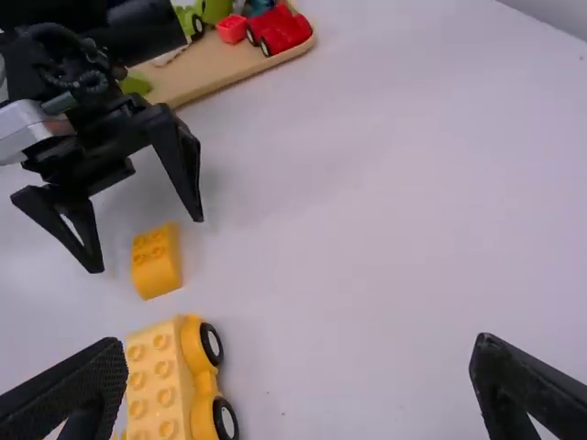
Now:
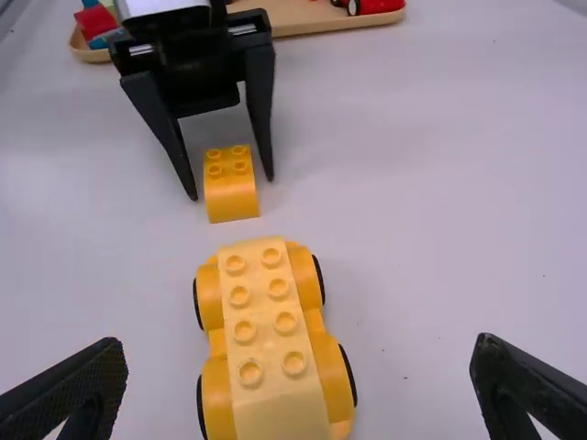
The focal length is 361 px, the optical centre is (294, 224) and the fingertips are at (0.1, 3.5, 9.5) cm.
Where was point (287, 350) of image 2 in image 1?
[163, 420]
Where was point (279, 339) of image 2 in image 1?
[159, 411]
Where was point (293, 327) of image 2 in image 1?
[169, 400]
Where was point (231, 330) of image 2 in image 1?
[130, 408]
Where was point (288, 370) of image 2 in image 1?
[163, 436]
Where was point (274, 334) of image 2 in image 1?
[157, 407]
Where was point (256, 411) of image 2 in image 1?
out of view
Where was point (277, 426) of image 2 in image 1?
out of view
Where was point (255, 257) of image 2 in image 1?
[149, 343]
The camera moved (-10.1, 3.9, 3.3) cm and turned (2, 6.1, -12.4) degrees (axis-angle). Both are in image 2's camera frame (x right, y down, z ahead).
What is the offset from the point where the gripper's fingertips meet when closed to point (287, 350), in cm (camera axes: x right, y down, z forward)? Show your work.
Match in image 1: (163, 420)
Lens distortion: small
Corrected for the turn = (163, 420) rotated by (-2, -6.1, 12.4) degrees = (71, 408)
Disparity in x = 71 - 287 = -216 px
Pixels from centre = 71 - 294 = -223 px
Depth = (focal length * move right - pixels from centre * move ahead) / disparity = (361 * (-10.1) - (-223) * 3.3) / (-216) = (-3646.1 - (-735.9)) / (-216) = -2910.2 / (-216) = 13.5 cm
Right of the camera = (x - centre x) * depth / focal length = (287 - 294) * 13.5 / 361 = -0.3 cm
Down from the camera = (y - centre y) * depth / focal length = (350 - 224) * 13.5 / 361 = 4.7 cm
From the fingertips = (right, down, depth) - fingertips = (-0.3, 4.7, 13.5) - (0.1, 3.5, 9.5) = (-0.4, 1.2, 4.0) cm
If I closed now, would that point be between the fingertips? no
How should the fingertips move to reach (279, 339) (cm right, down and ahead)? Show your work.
Match in image 1: (159, 411)
Lens distortion: small
Corrected for the turn = (159, 411) rotated by (-2, -6.1, 12.4) degrees = (68, 398)
Disparity in x = 68 - 279 = -211 px
Pixels from centre = 68 - 294 = -226 px
Depth = (focal length * move right - pixels from centre * move ahead) / disparity = (361 * (-10.1) - (-226) * 3.3) / (-211) = (-3646.1 - (-745.8)) / (-211) = -2900.3 / (-211) = 13.7 cm
Right of the camera = (x - centre x) * depth / focal length = (279 - 294) * 13.7 / 361 = -0.6 cm
Down from the camera = (y - centre y) * depth / focal length = (339 - 224) * 13.7 / 361 = 4.4 cm
From the fingertips = (right, down, depth) - fingertips = (-0.6, 4.4, 13.7) - (0.1, 3.5, 9.5) = (-0.7, 0.9, 4.2) cm
If I closed now, would that point be between the fingertips? no
